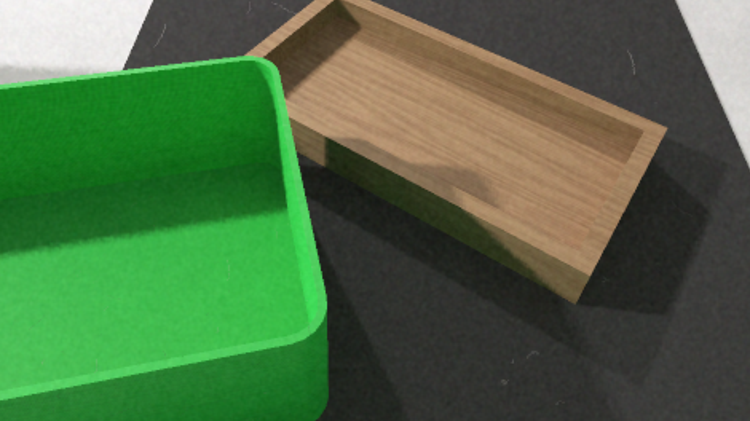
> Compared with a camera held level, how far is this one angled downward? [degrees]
53
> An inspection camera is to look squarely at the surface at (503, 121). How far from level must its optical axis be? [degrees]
90
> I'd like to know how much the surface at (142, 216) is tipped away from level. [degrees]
0
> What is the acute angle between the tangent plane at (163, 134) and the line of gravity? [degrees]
0
